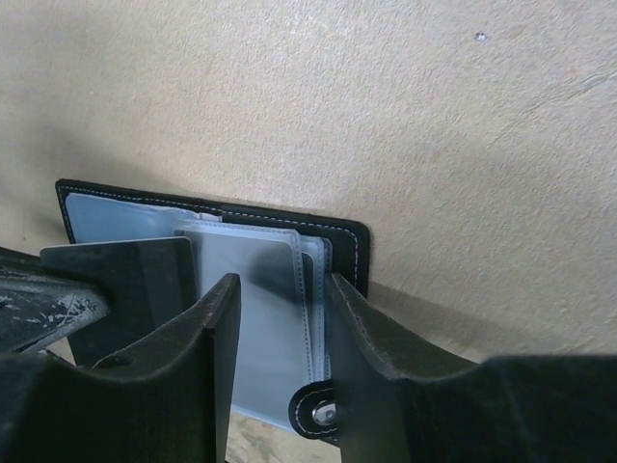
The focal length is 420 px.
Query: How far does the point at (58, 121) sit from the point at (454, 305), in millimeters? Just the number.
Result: 188
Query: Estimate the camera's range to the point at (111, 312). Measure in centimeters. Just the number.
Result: 16.2
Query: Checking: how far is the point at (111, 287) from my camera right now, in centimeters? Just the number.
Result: 15.9
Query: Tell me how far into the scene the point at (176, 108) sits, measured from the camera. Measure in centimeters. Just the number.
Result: 15.9
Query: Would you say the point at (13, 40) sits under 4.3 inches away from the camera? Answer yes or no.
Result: no
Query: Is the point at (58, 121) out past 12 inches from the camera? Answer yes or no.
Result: no
